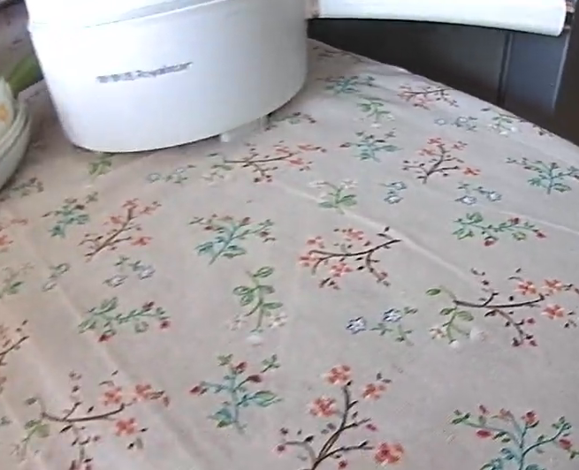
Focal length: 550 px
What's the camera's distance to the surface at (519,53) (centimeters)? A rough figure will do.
Approx. 50 cm.

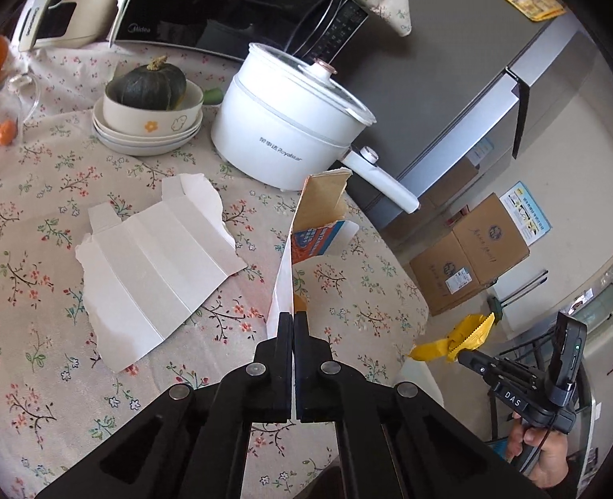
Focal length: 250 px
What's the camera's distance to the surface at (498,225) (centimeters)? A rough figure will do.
Approx. 87 cm.

